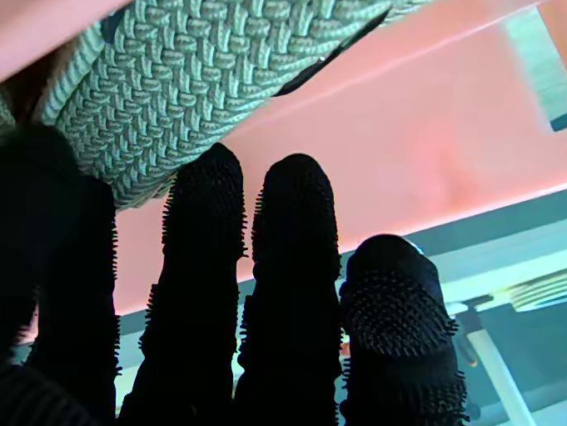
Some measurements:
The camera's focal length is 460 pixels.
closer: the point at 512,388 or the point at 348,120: The point at 348,120.
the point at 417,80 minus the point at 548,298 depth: -40.6 centimetres.
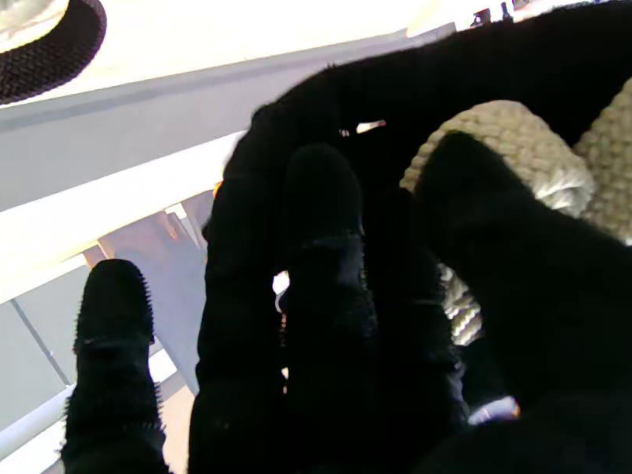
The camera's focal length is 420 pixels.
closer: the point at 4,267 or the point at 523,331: The point at 523,331.
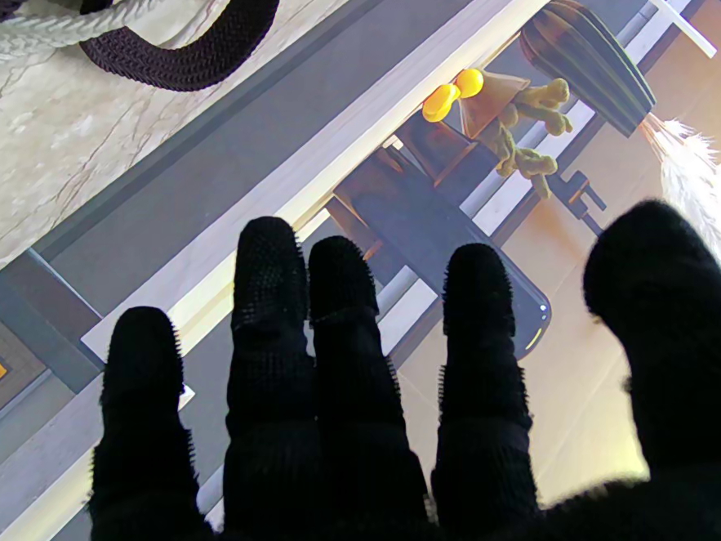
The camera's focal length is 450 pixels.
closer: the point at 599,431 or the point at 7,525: The point at 7,525.
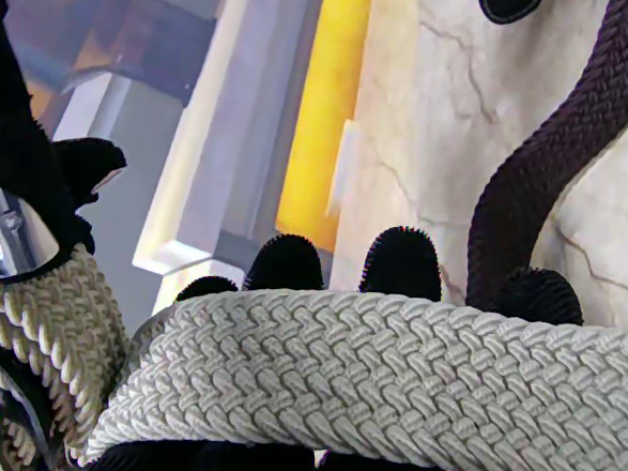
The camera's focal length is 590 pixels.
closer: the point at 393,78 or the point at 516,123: The point at 516,123.
